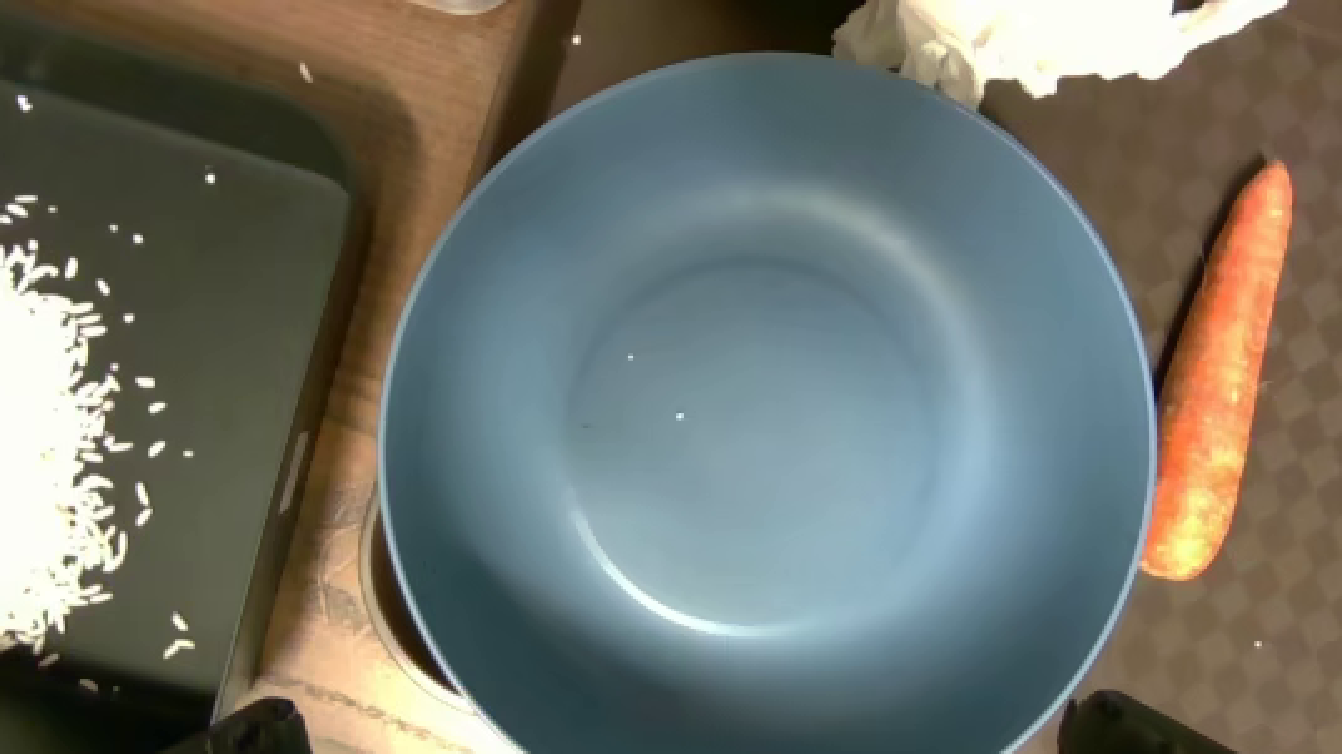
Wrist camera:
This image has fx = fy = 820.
Tell me the distance from the camera to the carrot.
a: 6.8 inches
b: 9.6 inches
Answer:
b: 9.6 inches
How long is the carrot?
a: 5.0 inches
b: 9.2 inches
c: 1.5 inches
d: 2.7 inches
Answer:
a: 5.0 inches
Depth reading at the dark bowl?
a: 9.9 inches
b: 15.7 inches
Answer:
a: 9.9 inches
